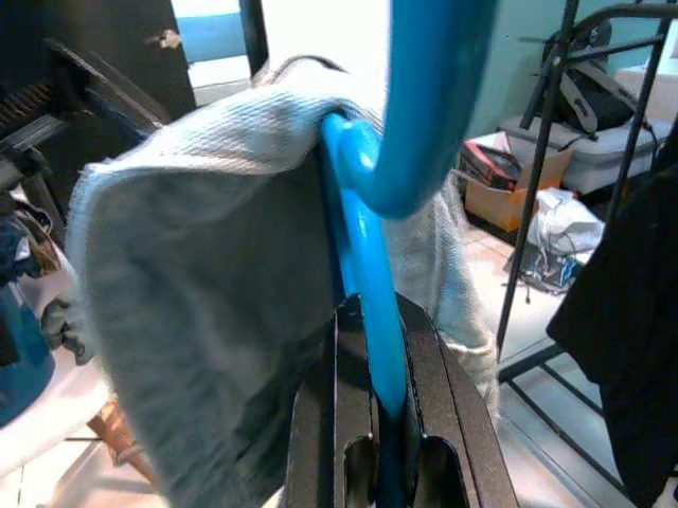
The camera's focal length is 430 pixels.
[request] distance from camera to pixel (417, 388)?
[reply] 7.0 cm
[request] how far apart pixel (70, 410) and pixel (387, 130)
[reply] 84.9 cm
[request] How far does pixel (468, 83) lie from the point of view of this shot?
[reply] 5.3 cm
